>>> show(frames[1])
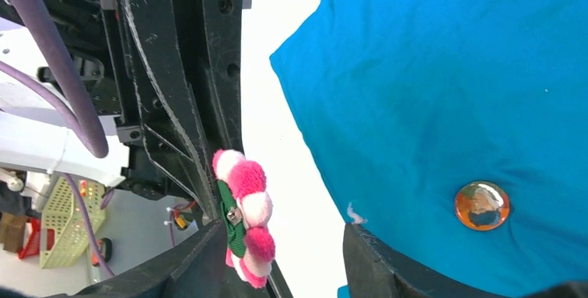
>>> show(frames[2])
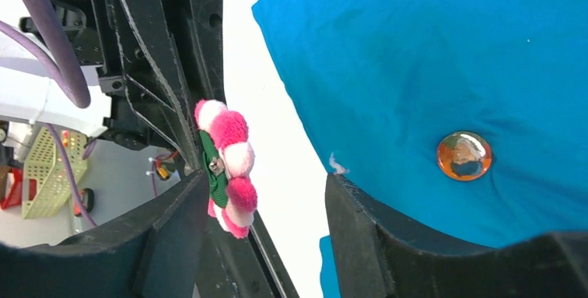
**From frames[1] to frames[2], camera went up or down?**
down

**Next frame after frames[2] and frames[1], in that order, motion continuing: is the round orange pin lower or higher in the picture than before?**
lower

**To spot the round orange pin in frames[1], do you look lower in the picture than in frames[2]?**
yes

